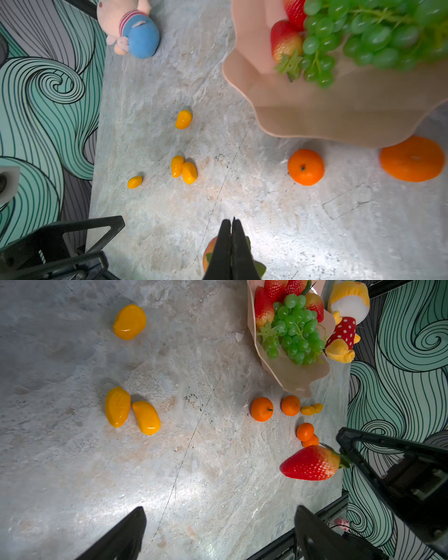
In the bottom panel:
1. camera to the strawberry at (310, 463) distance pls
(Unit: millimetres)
Estimated at 171 millimetres.
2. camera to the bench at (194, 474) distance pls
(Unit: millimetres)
Estimated at 237 millimetres.
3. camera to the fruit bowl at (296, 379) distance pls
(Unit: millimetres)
Estimated at 319 millimetres.
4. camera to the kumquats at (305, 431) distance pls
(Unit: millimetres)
Estimated at 373 millimetres.
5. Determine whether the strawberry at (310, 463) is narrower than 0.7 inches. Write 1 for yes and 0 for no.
0
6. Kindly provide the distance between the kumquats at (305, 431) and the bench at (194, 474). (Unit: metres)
Roughly 0.282 metres.
